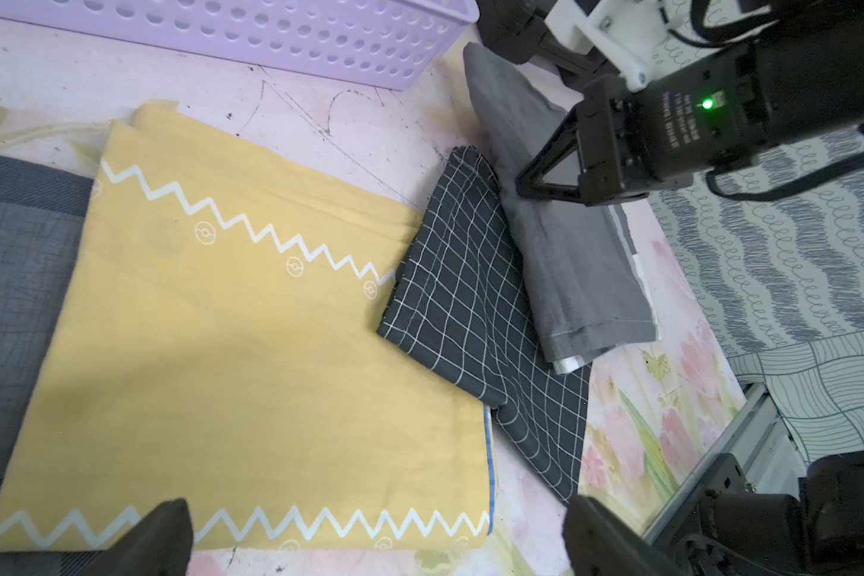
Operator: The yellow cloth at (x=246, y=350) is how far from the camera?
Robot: The camera is 20.3cm from the yellow cloth.
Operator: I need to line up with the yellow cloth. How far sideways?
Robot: Roughly 6.7cm to the left for the yellow cloth.
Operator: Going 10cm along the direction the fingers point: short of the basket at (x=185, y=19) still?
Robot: Yes
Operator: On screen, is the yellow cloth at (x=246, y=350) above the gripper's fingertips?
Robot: Yes.
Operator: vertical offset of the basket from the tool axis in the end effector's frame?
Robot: Go 11.9cm up.
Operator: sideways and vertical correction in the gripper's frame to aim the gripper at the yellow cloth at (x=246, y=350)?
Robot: Go 6.7cm to the left and 2.6cm down.
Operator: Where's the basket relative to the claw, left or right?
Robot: Pretty sure it's left.
